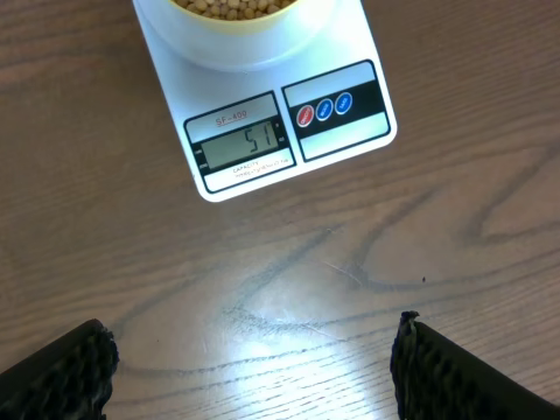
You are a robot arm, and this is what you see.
**Question:** Find the bowl and give the pixel.
**Answer:** (228, 34)

**Question:** Find the distance between point (552, 265) and the camera. Reply in plain English.
**Answer:** Point (552, 265) lies at roughly 306 mm from the camera.

